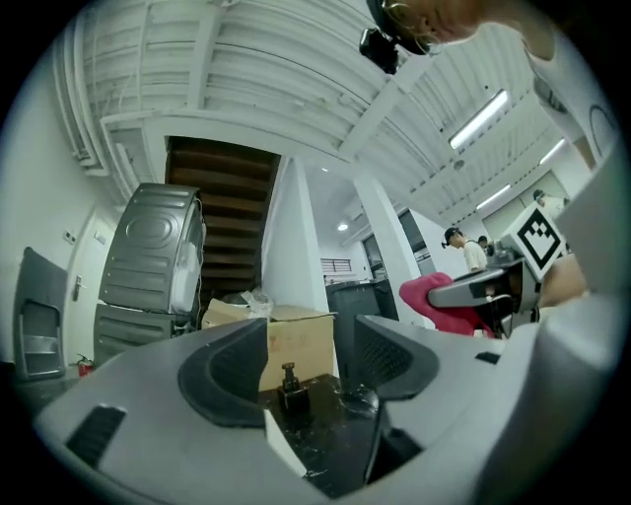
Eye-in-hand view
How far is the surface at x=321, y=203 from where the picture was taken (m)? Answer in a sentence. The camera is separated from the surface at x=321, y=203 by 3.46 metres.
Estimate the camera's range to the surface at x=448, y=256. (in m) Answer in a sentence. Measured from the camera, the surface at x=448, y=256 is 3.11 metres away.
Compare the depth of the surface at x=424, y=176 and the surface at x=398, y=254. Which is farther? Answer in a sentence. Given the surface at x=424, y=176 and the surface at x=398, y=254, the farther one from the lens is the surface at x=424, y=176.
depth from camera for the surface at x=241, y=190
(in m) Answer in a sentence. The surface at x=241, y=190 sits 1.64 metres from the camera.
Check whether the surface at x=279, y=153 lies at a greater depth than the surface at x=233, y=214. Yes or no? No.
